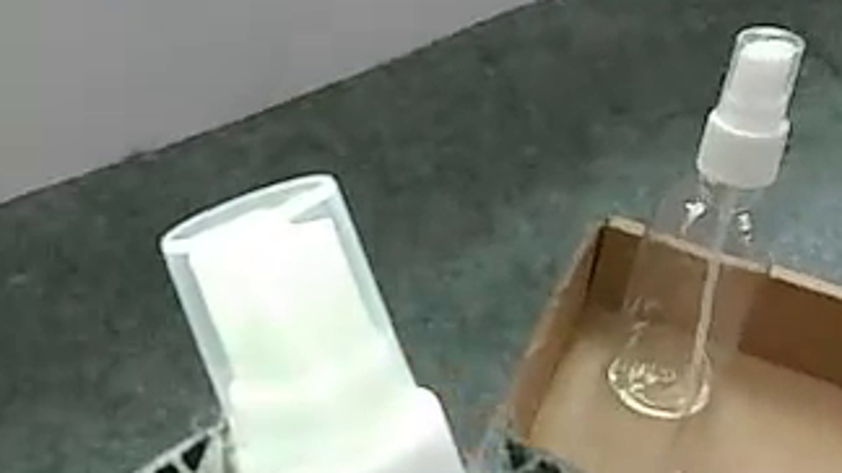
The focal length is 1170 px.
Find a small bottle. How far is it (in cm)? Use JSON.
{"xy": [700, 266], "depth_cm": 36.1}
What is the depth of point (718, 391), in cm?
41.4
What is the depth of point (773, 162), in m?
0.333
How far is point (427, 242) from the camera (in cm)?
47.0
